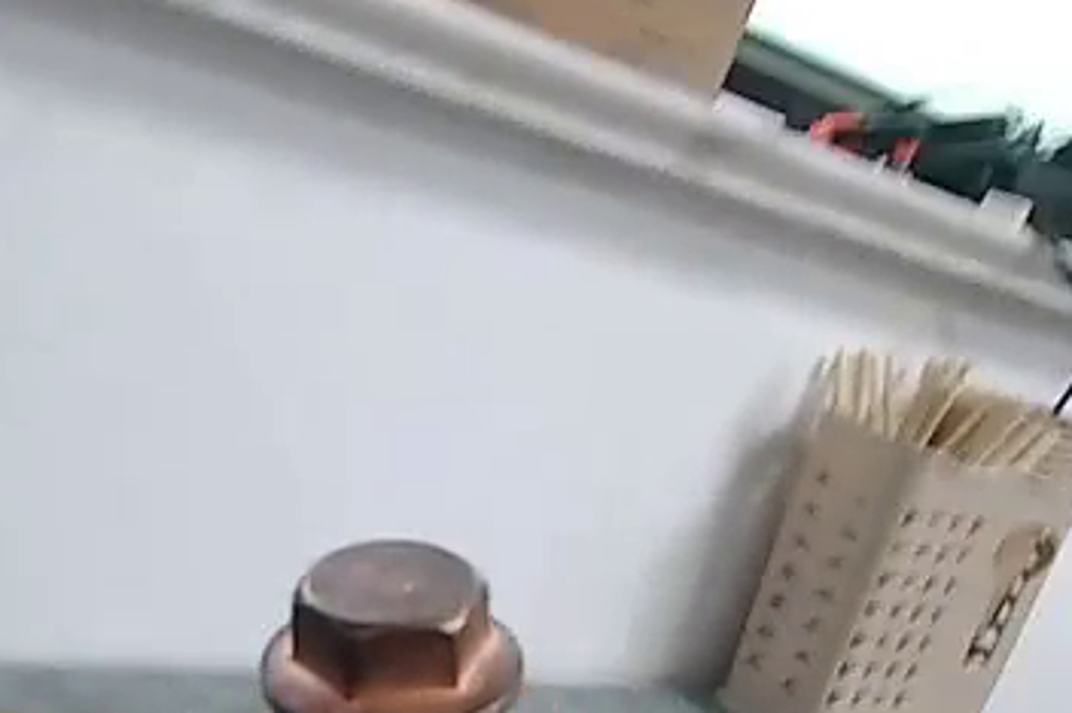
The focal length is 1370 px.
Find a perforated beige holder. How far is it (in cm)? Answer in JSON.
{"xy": [915, 556], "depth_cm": 64.5}
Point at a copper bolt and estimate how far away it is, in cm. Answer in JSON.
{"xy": [394, 662], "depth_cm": 11.6}
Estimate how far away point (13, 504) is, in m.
0.494
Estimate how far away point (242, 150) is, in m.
0.485
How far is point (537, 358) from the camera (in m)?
0.588
